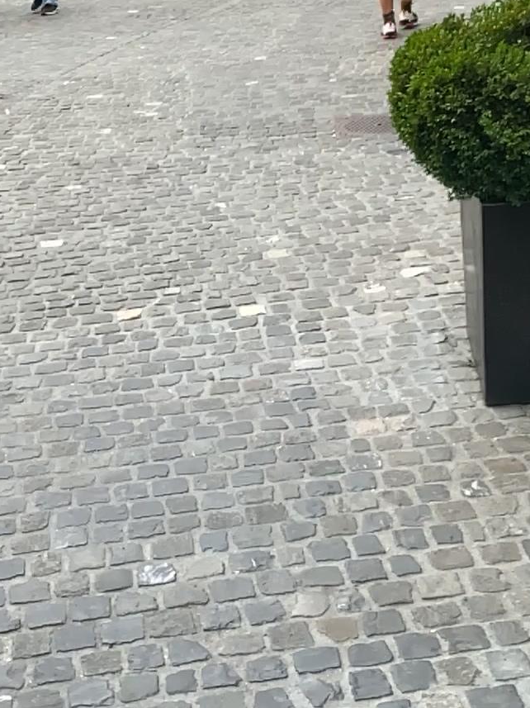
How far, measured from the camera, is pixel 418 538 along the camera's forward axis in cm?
310

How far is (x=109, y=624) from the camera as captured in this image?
9.39 feet

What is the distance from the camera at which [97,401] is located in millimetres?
4001

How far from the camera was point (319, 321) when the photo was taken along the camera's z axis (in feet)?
14.6

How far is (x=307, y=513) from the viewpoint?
10.7 feet

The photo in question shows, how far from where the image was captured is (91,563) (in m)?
3.11

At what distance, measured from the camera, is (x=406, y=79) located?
3563 millimetres

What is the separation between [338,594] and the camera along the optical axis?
291cm
